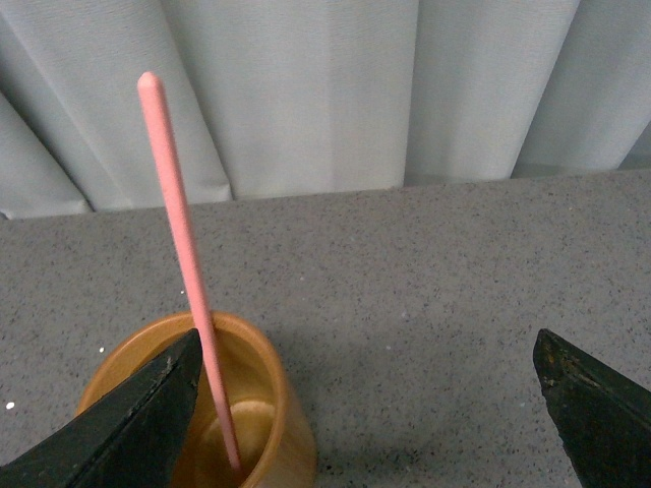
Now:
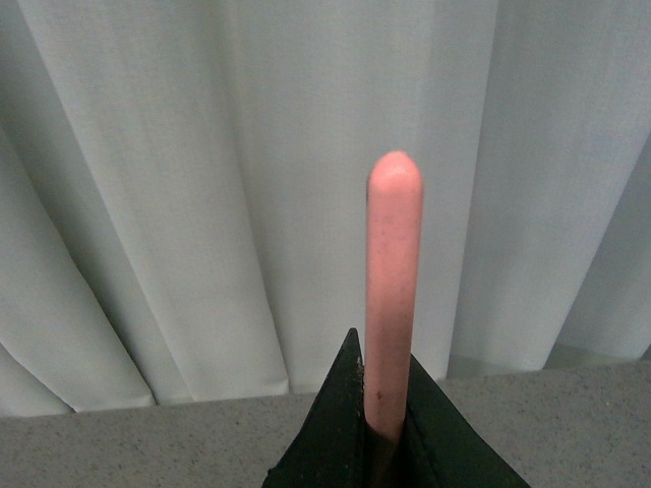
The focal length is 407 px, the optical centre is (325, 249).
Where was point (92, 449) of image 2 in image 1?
[24, 250]
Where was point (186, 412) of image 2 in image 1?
[122, 217]
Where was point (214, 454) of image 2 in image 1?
[147, 253]
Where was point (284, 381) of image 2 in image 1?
[225, 186]
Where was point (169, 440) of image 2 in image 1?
[103, 241]
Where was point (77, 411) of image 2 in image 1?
[10, 217]
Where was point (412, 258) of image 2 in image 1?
moved
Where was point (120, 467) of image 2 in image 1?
[53, 264]
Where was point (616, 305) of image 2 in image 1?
[600, 103]
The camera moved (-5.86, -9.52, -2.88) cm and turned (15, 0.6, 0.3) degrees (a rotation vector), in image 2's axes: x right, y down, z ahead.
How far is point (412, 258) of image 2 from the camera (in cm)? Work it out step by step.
Same point in image 1: it moved, so can't triangulate
Estimated depth ≈ 6.3 cm
